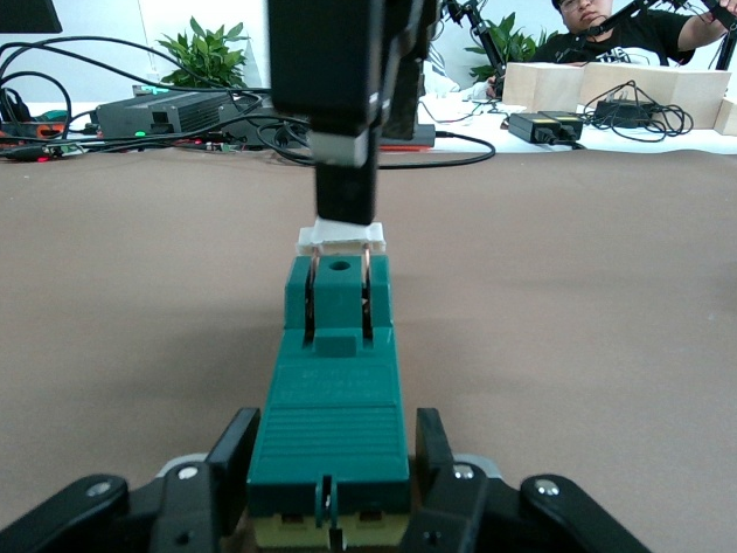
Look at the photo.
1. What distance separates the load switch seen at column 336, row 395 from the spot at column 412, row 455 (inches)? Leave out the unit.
1.7
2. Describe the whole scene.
Black gripper jaws hold a green plastic device with a white top over a brown surface, while another black robot part reaches down from above. Behind it are cables, dark electronic boxes, pale wooden blocks and leafy plants on a white table. A person in glasses and a dark shirt is at the upper right.
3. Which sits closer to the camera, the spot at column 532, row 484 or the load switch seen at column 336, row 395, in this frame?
spot at column 532, row 484
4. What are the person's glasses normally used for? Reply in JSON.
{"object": "glasses", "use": "improving eyesight"}
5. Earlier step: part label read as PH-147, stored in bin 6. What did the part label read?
PH-147
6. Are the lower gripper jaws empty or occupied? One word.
Occupied
